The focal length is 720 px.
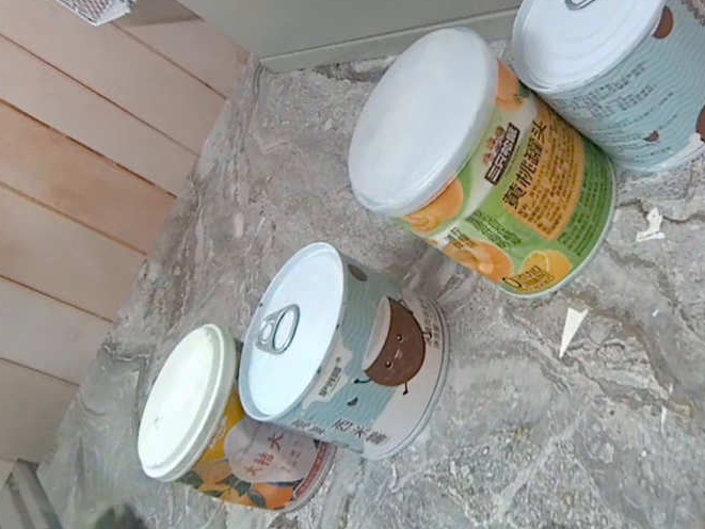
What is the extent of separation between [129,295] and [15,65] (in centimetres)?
24.2

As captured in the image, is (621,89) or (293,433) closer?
(621,89)

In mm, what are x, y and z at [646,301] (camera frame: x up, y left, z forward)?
(-13, -109, 256)

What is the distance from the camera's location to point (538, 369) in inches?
11.34

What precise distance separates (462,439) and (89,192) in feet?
1.939

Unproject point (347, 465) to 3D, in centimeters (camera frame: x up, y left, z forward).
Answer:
(-8.6, 0.0, 36.4)

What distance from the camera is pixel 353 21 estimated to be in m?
0.487

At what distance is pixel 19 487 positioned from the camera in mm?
746

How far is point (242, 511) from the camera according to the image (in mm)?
422

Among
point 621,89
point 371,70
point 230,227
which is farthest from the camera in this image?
point 230,227

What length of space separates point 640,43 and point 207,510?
34.9 centimetres

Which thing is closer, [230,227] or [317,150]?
[317,150]

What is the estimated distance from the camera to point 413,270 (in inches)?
15.09

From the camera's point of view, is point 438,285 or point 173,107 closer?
point 438,285

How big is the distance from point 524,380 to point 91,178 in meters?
0.614

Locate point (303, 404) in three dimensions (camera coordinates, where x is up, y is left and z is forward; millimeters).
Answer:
(-50, 17, 307)

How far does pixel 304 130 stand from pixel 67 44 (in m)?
0.330

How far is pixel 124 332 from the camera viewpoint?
0.704 metres

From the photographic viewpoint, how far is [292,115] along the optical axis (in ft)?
1.992

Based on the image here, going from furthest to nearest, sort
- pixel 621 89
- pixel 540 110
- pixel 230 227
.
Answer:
pixel 230 227 → pixel 540 110 → pixel 621 89

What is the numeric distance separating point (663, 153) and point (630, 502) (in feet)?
0.384

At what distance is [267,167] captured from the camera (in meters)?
0.606

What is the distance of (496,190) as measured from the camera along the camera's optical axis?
25.4cm
